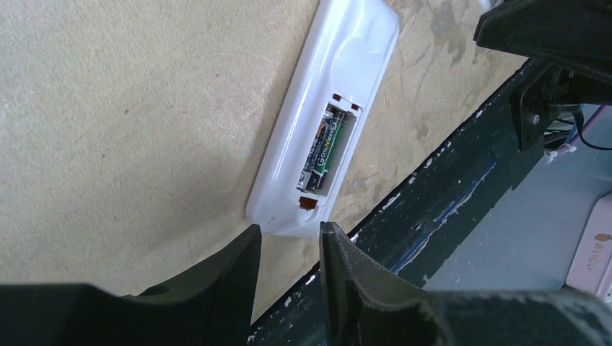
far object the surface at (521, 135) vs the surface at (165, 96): surface at (521, 135)
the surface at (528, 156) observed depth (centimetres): 33
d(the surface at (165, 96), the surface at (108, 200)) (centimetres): 5
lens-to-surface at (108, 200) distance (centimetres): 13
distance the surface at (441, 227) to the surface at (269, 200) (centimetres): 19
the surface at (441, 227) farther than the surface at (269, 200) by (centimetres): 12
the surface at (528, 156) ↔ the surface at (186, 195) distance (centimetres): 35
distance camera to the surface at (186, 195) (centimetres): 15
